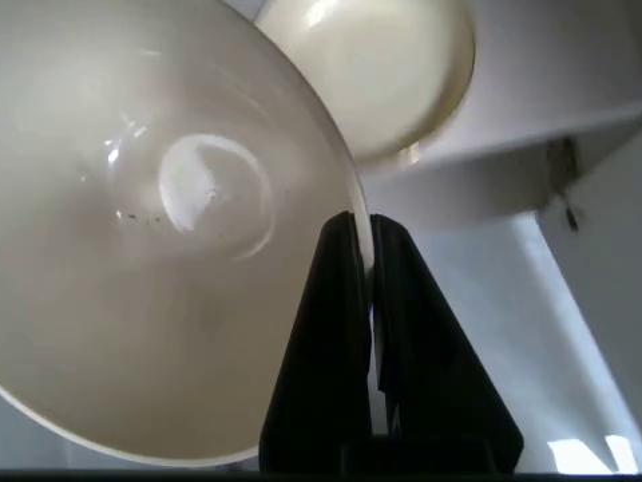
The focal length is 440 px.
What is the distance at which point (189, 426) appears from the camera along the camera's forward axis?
154 mm

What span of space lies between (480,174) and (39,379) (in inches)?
17.58

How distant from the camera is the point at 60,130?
0.17 m

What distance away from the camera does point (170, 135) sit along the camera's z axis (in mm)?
185

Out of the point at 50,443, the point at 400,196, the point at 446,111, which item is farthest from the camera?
the point at 50,443

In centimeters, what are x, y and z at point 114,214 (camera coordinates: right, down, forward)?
(-8.9, -1.1, 19.0)

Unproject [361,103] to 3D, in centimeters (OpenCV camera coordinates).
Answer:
(2.4, -8.1, 25.8)

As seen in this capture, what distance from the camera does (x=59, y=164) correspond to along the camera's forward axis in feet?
0.58

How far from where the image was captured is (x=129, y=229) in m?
0.19

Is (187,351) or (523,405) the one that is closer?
(187,351)

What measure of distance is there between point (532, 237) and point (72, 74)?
24.07 inches

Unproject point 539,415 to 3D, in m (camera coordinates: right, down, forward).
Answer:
(0.300, 0.240, 0.589)

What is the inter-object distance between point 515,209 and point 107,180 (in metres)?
0.42

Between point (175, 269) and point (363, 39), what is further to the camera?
point (363, 39)

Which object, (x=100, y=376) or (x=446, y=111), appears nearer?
(x=100, y=376)

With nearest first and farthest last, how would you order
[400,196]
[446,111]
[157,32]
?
[157,32] < [446,111] < [400,196]

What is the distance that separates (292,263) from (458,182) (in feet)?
1.20

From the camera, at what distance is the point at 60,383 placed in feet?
0.53

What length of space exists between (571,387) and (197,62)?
25.00 inches

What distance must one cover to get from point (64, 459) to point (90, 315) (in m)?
0.74

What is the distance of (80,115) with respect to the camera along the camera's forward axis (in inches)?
6.74

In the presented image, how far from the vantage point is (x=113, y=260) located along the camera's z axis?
18.9 cm

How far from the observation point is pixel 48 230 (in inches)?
7.00
